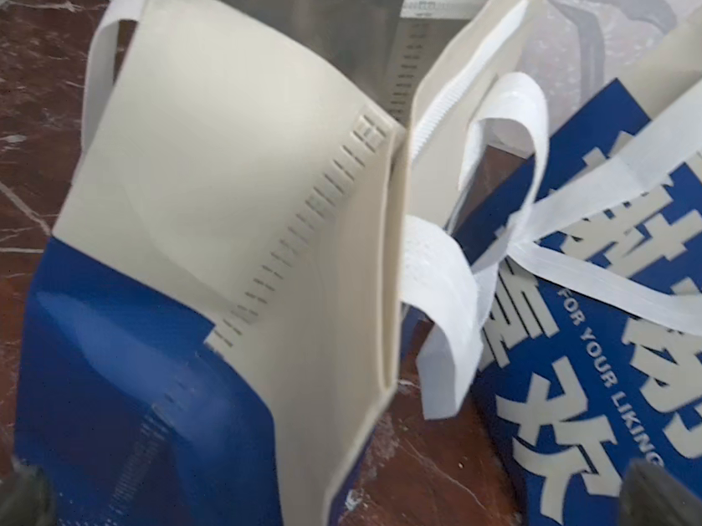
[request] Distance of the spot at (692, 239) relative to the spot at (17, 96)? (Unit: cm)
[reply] Just about 45.6 cm.
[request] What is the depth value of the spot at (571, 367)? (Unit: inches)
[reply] 12.6 in, roughly.
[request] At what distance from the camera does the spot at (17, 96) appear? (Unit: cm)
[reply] The camera is 41.2 cm from the spot at (17, 96).
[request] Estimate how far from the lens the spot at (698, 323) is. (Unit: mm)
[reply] I'd say 254 mm.
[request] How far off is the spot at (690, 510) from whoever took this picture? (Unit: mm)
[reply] Somewhere near 87 mm.
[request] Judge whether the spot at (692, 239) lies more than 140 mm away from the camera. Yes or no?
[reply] yes
